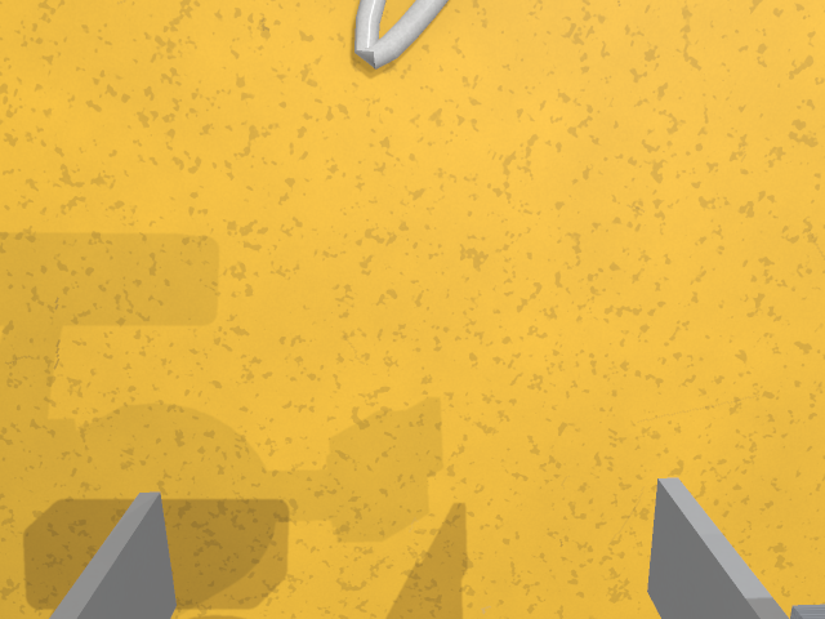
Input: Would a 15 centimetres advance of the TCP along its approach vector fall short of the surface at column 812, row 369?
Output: No.
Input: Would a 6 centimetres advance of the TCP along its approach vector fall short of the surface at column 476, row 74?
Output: Yes.
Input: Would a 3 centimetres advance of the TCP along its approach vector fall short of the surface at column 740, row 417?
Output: Yes.
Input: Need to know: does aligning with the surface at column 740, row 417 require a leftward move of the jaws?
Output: No.
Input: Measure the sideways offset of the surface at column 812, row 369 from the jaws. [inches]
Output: 4.9 inches right.
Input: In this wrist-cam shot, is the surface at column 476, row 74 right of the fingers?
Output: Yes.
